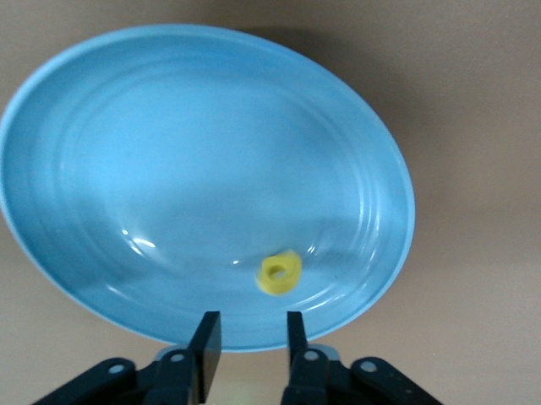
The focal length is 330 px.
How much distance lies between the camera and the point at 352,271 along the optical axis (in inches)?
7.60

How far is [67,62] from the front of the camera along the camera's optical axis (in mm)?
113

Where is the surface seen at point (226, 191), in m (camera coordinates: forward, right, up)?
(0.173, -0.024, 0.007)

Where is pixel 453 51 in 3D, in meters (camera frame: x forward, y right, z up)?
(0.133, 0.074, 0.064)

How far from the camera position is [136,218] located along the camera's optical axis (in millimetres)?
184

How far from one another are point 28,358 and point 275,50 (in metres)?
0.337

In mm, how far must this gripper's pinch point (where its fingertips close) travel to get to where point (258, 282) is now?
41

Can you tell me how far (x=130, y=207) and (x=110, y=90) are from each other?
0.216ft

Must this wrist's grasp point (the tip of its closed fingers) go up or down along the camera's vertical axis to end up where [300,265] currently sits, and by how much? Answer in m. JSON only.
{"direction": "up", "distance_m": 0.027}

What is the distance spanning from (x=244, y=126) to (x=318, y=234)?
0.074 metres

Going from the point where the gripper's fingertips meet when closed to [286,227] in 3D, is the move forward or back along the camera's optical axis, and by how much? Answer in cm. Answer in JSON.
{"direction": "forward", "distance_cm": 2.1}

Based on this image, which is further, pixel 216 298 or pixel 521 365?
pixel 521 365

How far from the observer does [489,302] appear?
22.7 cm

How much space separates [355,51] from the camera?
0.134m

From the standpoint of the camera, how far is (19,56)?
0.456 feet

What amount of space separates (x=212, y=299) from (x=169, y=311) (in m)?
0.031

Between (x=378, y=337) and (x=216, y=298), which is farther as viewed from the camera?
(x=378, y=337)

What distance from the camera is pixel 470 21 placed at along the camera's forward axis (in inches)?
4.99

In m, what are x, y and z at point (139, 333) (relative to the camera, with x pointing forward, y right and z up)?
(0.212, -0.087, -0.083)

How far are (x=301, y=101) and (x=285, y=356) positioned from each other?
8.58 inches

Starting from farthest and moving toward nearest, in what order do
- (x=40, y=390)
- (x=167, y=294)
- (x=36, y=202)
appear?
1. (x=40, y=390)
2. (x=167, y=294)
3. (x=36, y=202)

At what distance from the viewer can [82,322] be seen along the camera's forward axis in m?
0.254

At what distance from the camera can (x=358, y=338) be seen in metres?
0.257

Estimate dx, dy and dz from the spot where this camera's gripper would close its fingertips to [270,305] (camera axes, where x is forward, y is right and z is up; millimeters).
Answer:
(55, 8, -5)

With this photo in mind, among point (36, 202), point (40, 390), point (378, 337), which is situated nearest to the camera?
point (36, 202)

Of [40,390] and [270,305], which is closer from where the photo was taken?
[270,305]

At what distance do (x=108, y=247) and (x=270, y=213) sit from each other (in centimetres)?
10.0
